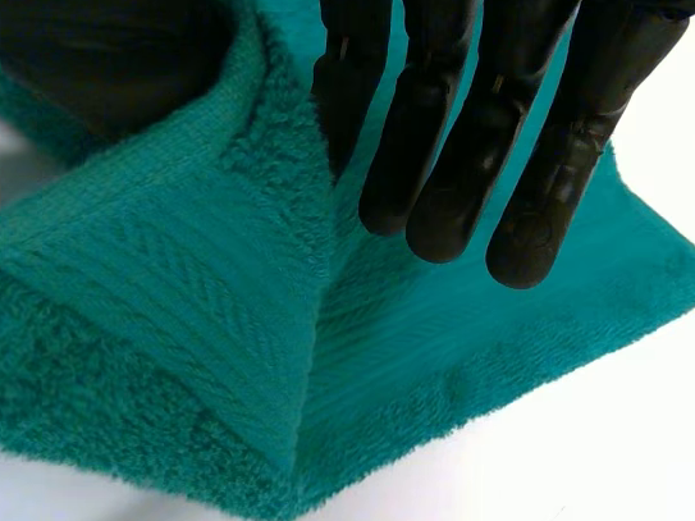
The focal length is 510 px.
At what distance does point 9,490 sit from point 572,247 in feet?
0.83

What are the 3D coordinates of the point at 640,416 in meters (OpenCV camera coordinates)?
(0.175, 0.093, 0.290)

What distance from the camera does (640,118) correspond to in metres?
0.36

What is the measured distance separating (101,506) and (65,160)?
0.10 meters

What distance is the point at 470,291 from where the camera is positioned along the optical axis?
0.22 metres

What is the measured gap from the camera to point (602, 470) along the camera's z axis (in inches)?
10.34

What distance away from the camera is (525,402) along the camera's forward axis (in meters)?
0.24

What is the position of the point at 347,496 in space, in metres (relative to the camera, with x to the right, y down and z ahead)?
(0.000, 0.086, 0.181)

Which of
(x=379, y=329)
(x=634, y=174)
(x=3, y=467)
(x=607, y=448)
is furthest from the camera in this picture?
(x=634, y=174)

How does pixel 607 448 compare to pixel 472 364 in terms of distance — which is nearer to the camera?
pixel 472 364

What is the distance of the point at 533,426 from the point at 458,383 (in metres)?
0.07

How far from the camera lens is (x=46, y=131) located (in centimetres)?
14.9

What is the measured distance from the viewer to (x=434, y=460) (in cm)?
20.5

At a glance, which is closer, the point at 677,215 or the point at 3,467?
the point at 3,467

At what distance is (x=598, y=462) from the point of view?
263mm

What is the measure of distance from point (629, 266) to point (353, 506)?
0.19 m

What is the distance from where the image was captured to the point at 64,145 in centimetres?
15.1

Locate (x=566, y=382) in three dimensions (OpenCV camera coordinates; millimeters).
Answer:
(116, 64, 260)

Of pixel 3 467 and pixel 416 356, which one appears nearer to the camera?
pixel 3 467

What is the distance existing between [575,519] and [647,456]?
0.08 meters

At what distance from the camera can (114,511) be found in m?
0.14

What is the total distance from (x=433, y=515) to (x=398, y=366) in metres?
0.07

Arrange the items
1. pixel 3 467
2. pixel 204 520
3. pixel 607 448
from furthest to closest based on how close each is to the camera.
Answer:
pixel 607 448, pixel 204 520, pixel 3 467
